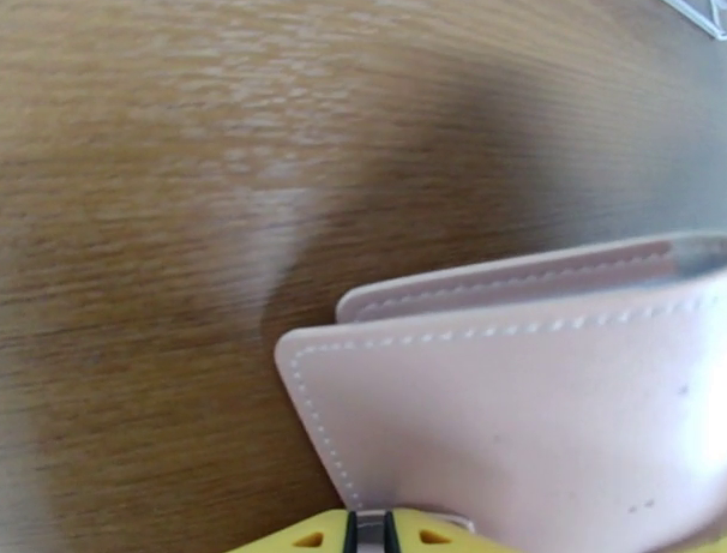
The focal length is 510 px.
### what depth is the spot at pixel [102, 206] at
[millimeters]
About 67 millimeters.

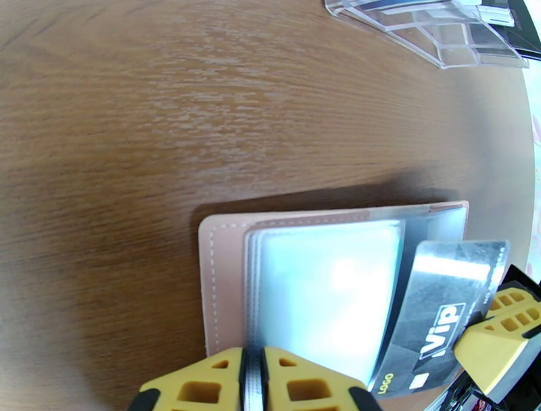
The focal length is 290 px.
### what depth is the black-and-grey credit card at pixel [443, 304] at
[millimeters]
About 92 millimeters.

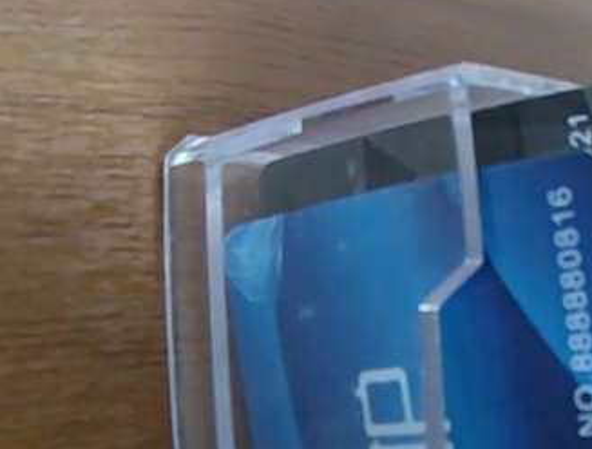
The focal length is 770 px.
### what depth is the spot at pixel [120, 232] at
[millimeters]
About 108 millimeters.

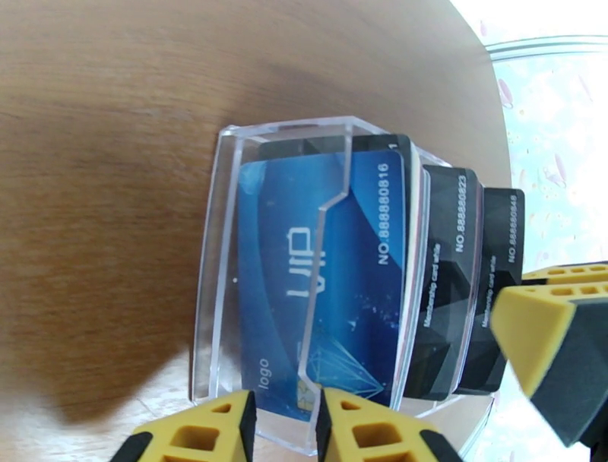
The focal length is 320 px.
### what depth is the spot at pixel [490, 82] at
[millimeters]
About 360 millimeters.

